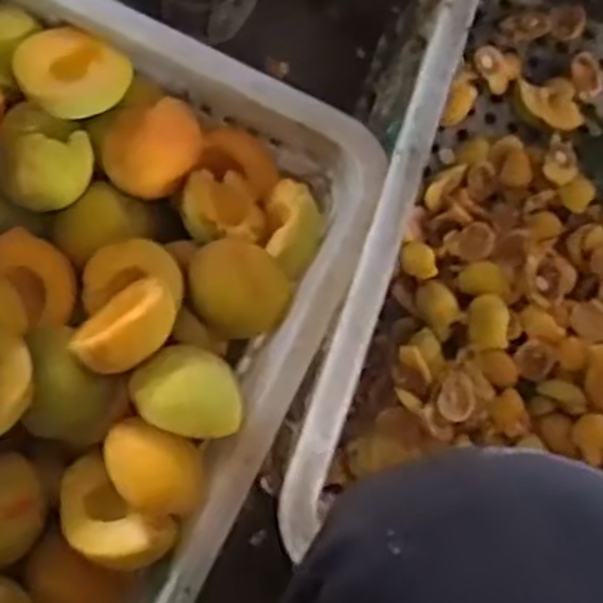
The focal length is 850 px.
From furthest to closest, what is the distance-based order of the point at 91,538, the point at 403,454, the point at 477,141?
the point at 477,141 → the point at 403,454 → the point at 91,538

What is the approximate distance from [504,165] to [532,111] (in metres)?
0.058

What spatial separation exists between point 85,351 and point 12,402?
0.044 metres

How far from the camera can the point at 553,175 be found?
0.743 m

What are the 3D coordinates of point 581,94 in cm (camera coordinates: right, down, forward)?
(24.7, -18.6, 77.0)

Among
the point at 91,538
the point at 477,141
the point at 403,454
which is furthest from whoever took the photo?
the point at 477,141

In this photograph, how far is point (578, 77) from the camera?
2.529ft

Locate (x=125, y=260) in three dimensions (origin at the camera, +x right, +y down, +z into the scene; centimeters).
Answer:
(-10.5, -2.5, 49.9)

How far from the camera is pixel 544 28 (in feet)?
2.508

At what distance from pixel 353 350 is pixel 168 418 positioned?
4.04 inches

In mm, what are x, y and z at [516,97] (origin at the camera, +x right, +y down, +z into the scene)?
(189, -183, 763)

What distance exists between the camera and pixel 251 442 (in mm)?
470

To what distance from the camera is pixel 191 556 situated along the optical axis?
18.42 inches

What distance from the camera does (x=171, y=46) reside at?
1.568ft

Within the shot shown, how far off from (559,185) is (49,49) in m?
0.454

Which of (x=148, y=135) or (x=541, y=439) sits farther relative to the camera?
(x=541, y=439)

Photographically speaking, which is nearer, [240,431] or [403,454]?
[240,431]

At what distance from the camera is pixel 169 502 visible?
45.2 cm

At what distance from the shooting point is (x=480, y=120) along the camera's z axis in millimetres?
768

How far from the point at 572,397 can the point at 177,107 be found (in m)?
0.393

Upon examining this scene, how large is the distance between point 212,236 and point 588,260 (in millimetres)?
382

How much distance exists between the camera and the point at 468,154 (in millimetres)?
756

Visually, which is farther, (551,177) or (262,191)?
(551,177)
